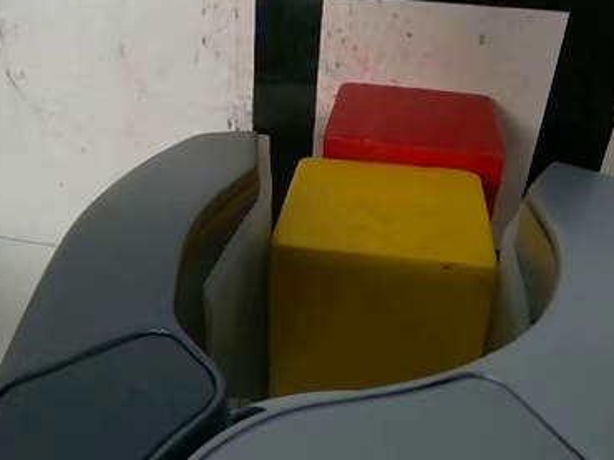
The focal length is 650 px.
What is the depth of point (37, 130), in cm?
20.6
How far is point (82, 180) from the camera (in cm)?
21.2
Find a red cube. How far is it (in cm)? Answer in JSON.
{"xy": [377, 122], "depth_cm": 15.3}
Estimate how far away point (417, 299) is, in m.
0.114
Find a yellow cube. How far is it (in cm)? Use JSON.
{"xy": [384, 263], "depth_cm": 11.3}
